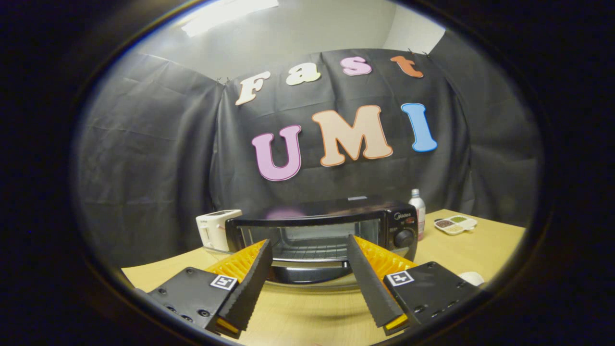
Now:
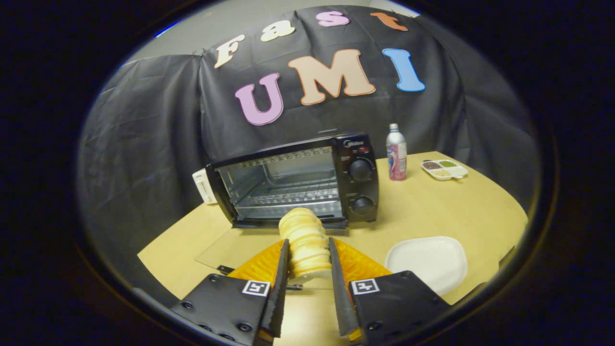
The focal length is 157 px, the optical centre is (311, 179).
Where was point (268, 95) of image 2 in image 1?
[287, 149]
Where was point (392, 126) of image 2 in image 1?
[413, 191]
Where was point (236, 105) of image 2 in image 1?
[251, 153]
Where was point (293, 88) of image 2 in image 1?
[313, 145]
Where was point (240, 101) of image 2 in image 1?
[256, 150]
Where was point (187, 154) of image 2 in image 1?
[191, 193]
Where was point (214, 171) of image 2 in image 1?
[236, 228]
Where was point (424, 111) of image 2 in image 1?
[435, 170]
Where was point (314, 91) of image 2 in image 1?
[334, 152]
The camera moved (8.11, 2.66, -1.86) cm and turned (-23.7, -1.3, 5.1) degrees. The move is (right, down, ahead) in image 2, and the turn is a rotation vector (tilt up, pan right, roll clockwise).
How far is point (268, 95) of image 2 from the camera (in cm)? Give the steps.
Match in image 1: (287, 149)
Lens distortion: too large to triangulate
Depth ≈ 66.0 cm
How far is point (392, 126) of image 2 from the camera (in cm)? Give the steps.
Match in image 1: (413, 191)
Lens distortion: too large to triangulate
Depth ≈ 39.6 cm
